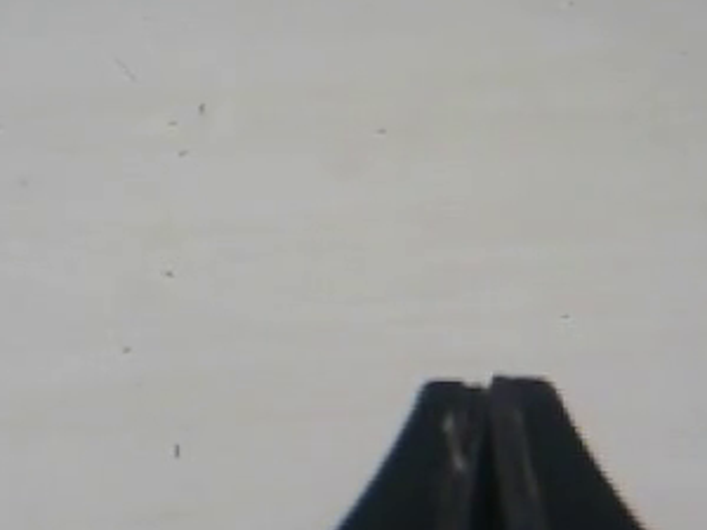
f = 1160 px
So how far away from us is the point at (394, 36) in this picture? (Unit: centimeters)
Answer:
It's 57.0 centimeters away.
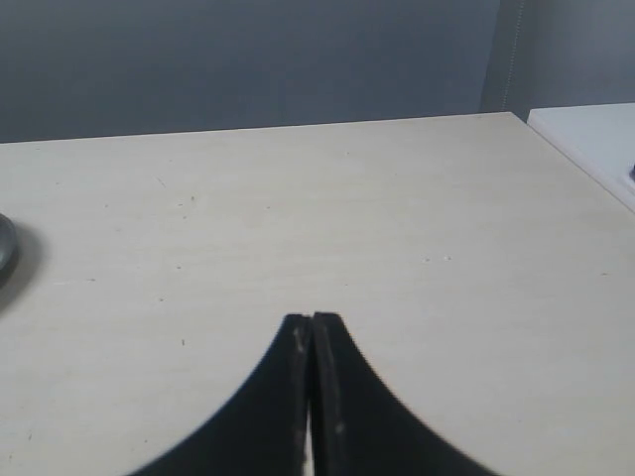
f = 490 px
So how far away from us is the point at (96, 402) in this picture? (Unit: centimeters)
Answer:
It's 31.8 centimeters away.
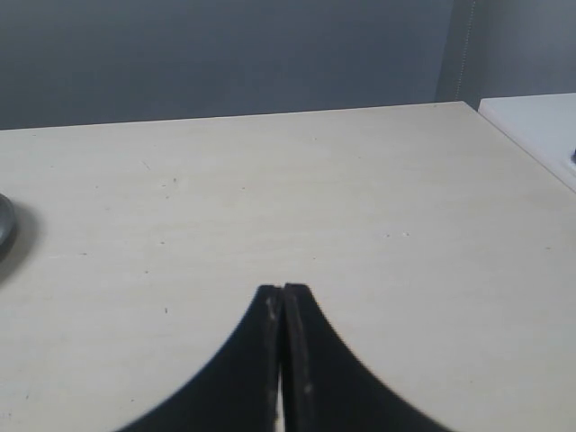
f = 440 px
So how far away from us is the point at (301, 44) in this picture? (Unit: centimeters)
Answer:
It's 88.2 centimeters away.
